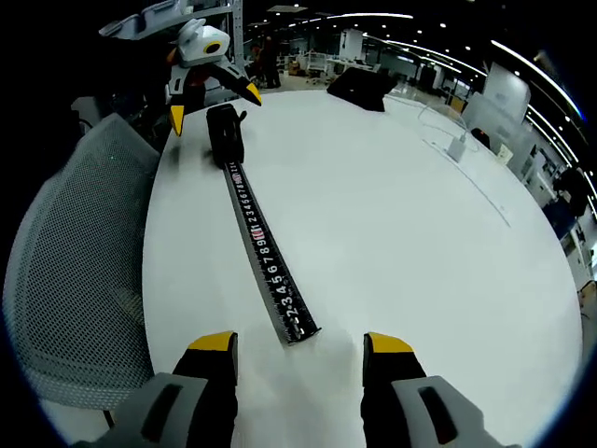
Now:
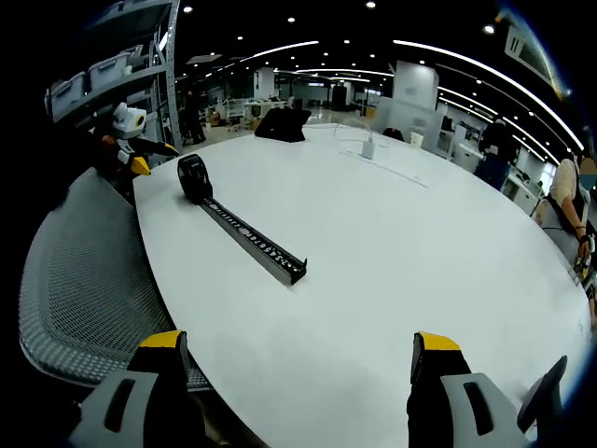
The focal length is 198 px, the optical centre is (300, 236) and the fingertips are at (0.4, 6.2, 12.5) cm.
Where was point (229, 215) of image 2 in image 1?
[250, 193]
